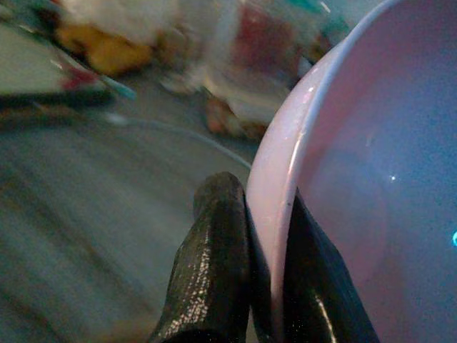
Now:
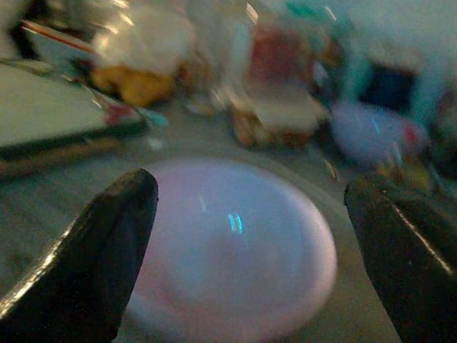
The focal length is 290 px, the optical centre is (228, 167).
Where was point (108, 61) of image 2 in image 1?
[76, 17]
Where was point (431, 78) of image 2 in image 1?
hidden
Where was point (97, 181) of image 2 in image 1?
[39, 154]
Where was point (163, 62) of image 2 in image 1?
[139, 29]
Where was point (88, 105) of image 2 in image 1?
[48, 64]
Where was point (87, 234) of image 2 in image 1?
on the gripper
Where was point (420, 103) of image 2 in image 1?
hidden
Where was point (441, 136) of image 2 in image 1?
hidden
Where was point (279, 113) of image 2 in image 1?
[254, 106]
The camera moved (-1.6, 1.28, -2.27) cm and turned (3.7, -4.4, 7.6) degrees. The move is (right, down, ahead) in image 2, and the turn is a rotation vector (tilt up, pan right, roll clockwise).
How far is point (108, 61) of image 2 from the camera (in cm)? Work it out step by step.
In image 1: (76, 17)
Lens distortion: small
With the camera's turn undone = (76, 17) rotated by (-3.7, 4.4, -7.6) degrees = (91, 63)
Shift in x = 91 - 108 = -17 px
Pixels from centre = 91 - 228 = -137 px
Depth = (focal length * move right - pixels from centre * move ahead) / shift = (290 * (-1.6) - (-137) * (-2.27)) / (-17) = (-464 - 310.99) / (-17) = -774.99 / (-17) = 45.6 cm
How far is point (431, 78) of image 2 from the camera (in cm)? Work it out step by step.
In image 1: hidden, so can't triangulate
Depth by eye ~ 44.0 cm
